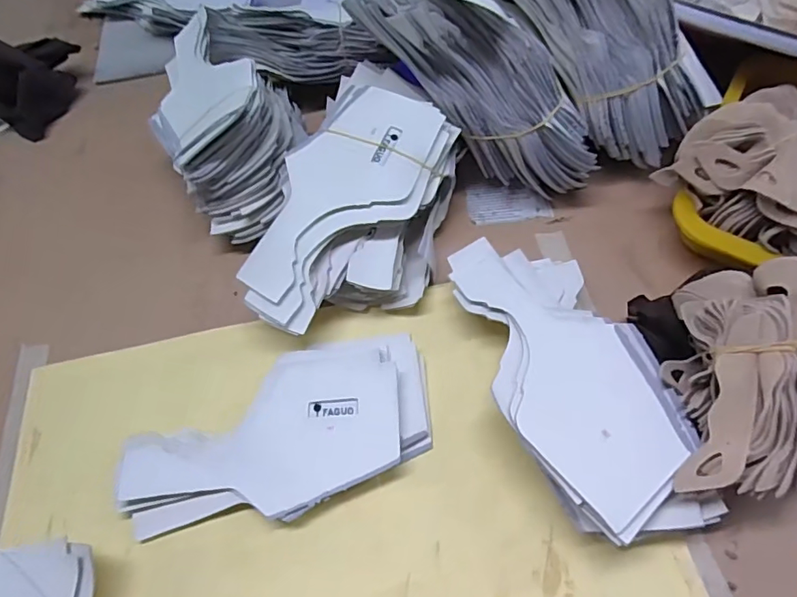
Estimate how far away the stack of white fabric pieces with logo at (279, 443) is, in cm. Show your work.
Endpoints: (121, 511), (422, 357)
Actual size ≈ 23.7 cm
Size in pixels = sqrt((422 - 121)^2 + (511 - 357)^2) = 338 px
Focal length ≈ 530 px
Distance from the camera = focal length * actual size / size in pixels = 530 * 23.7 / 338 = 37.2 cm
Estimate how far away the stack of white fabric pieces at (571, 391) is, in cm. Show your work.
Endpoints: (484, 238), (655, 531)
Actual size ≈ 23.6 cm
Size in pixels = sqrt((655 - 484)^2 + (531 - 238)^2) = 339 px
Distance from the camera = focal length * actual size / size in pixels = 530 * 23.6 / 339 = 36.9 cm
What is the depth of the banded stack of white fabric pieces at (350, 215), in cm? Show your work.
Endpoints: (397, 76), (290, 332)
Actual size ≈ 22.7 cm
Size in pixels = sqrt((397 - 290)^2 + (332 - 76)^2) = 277 px
Distance from the camera = focal length * actual size / size in pixels = 530 * 22.7 / 277 = 43.4 cm
